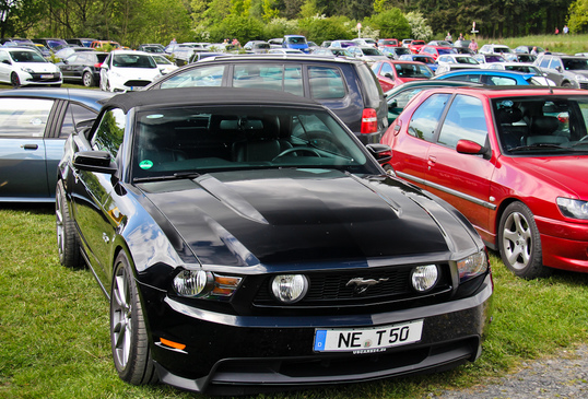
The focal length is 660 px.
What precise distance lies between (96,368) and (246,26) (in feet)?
232

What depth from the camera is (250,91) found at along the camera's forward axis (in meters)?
4.96

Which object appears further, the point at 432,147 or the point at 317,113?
the point at 432,147

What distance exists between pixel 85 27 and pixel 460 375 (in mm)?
64532

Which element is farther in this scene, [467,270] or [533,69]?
[533,69]

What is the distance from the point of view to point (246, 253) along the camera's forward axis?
9.94 feet

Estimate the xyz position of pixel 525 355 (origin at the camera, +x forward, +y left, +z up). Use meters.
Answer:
(3.95, -1.38, -0.94)

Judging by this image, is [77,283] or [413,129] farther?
[413,129]

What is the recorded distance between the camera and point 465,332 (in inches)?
130

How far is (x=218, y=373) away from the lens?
3.00 metres

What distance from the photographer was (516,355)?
3956mm

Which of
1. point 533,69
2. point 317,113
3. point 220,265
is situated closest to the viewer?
point 220,265

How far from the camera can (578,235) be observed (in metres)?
4.98

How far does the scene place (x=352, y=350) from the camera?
3.03 m

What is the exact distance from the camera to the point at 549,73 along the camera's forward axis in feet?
87.2

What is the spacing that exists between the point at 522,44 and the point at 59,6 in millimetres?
49612

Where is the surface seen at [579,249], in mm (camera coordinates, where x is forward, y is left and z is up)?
(5005, -2166, -381)

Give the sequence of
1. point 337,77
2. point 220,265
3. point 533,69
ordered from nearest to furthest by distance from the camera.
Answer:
point 220,265
point 337,77
point 533,69

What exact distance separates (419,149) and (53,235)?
3.89m

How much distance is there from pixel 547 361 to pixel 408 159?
3627 mm

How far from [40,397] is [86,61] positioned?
29.2 metres

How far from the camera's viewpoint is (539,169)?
17.9 ft

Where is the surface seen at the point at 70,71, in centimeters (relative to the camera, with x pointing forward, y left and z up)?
(3078, 1029, 589)
